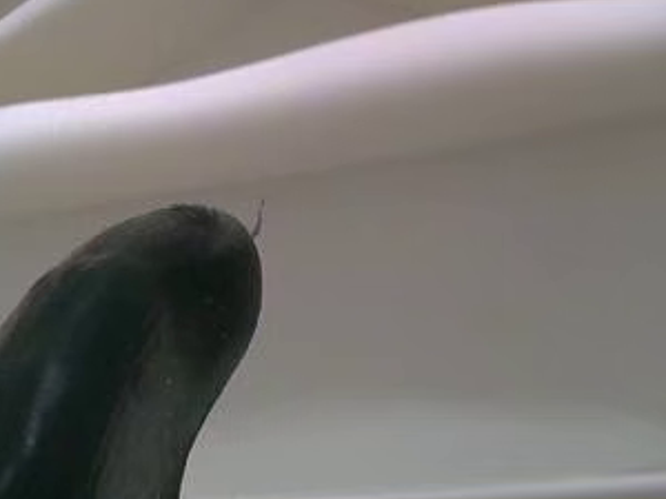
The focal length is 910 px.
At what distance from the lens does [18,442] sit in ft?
0.204

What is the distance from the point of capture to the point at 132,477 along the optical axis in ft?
0.230

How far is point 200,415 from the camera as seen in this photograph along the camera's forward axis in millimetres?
91

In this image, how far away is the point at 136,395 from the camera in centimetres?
6.9
